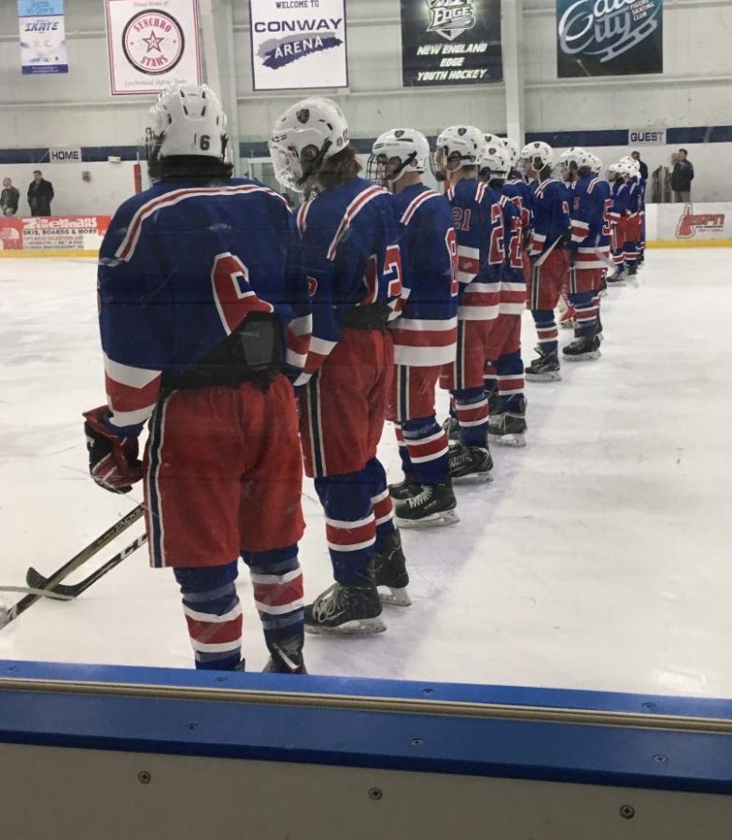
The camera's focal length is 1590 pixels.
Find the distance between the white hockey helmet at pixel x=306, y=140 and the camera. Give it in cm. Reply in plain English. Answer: The camera sees the white hockey helmet at pixel x=306, y=140 at a depth of 456 centimeters.
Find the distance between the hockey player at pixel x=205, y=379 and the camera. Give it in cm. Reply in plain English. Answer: The camera sees the hockey player at pixel x=205, y=379 at a depth of 447 centimeters.
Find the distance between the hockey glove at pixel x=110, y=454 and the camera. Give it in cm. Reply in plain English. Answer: The camera sees the hockey glove at pixel x=110, y=454 at a depth of 485 centimeters.
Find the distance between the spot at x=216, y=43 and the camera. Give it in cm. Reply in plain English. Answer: The camera sees the spot at x=216, y=43 at a depth of 424 centimeters.
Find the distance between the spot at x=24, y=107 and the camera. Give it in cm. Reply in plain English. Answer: The camera sees the spot at x=24, y=107 at a depth of 446 centimeters.
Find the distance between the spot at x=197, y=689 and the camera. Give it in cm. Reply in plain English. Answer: The camera sees the spot at x=197, y=689 at a depth of 402 centimeters.
